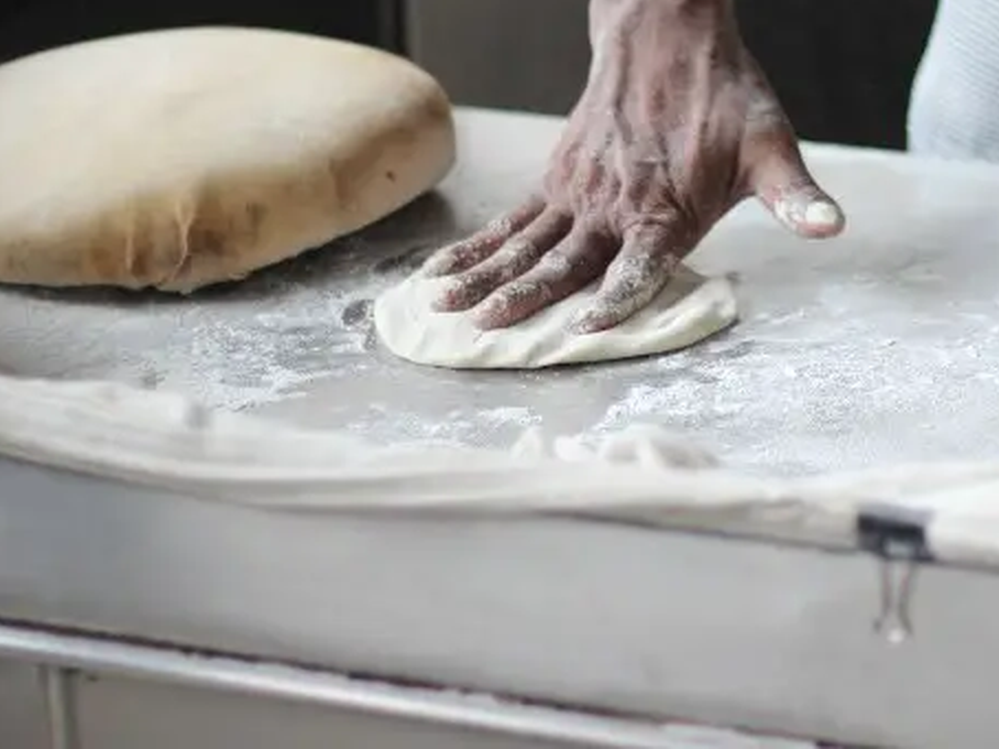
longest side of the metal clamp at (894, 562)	0.05 m.
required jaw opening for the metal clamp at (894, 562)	0.03 m.
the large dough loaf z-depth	1.99 m.
